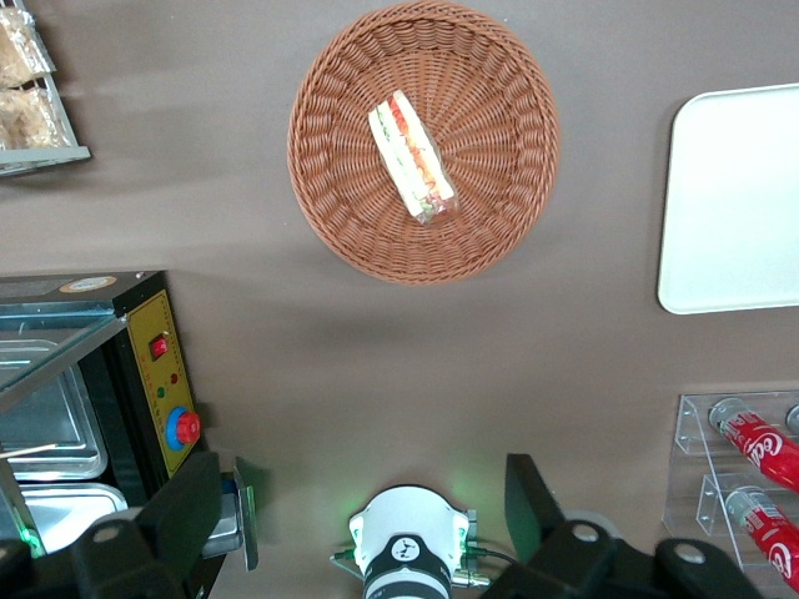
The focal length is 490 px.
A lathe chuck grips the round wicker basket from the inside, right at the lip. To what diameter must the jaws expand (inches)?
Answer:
10.8 inches.
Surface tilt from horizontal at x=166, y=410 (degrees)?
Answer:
89 deg.
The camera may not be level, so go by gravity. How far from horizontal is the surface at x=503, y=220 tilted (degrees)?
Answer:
54 deg.
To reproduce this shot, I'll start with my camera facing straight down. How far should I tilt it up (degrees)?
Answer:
20 deg.
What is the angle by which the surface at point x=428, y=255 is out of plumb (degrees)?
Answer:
42 deg.
